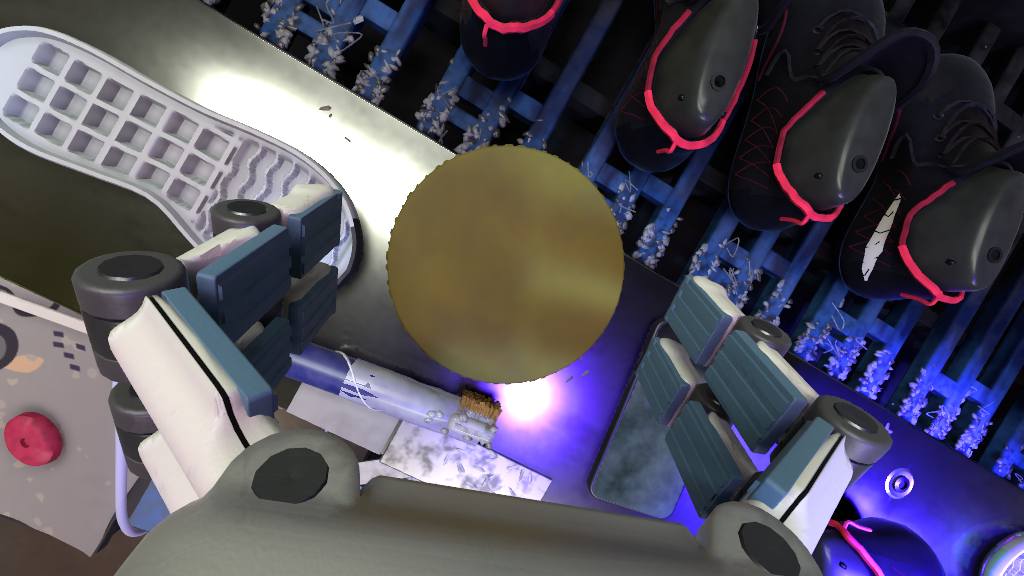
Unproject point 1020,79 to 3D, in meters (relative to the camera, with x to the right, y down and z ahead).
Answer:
(0.496, -0.203, 0.395)

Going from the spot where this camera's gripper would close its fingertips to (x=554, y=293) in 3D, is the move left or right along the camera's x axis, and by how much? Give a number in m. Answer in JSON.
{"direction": "right", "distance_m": 0.018}

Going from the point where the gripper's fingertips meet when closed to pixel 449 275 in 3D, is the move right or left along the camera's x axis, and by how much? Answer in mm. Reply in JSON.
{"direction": "left", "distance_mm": 22}

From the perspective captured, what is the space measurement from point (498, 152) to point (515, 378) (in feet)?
0.28

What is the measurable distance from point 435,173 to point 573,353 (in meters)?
0.09

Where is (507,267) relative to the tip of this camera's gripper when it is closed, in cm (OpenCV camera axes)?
(0.0, -0.9, 0.5)

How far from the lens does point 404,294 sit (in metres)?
0.15

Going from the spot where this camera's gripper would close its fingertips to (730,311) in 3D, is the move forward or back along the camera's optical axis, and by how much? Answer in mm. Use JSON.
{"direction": "back", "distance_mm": 25}

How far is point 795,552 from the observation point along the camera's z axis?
5.5cm

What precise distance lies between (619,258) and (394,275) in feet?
0.28

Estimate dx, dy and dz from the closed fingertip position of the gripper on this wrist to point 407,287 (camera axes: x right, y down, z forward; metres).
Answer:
(-0.037, -0.002, 0.002)

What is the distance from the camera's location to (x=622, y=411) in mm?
319

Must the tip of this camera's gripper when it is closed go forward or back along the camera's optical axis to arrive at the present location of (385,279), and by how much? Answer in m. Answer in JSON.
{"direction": "forward", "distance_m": 0.150}

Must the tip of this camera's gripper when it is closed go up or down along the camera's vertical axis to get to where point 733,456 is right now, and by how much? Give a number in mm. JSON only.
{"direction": "down", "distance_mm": 46}

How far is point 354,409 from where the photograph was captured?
304mm

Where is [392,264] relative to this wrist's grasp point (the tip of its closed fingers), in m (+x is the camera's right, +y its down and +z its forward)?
(-0.042, -0.010, 0.001)

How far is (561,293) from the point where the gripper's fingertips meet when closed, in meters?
0.02

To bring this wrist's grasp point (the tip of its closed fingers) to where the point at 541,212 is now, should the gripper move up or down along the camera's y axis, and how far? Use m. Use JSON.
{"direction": "up", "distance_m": 0.030}

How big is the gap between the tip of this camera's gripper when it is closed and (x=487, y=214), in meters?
0.03

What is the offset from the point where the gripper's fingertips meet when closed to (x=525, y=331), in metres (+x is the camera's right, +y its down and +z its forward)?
(0.007, 0.015, 0.008)
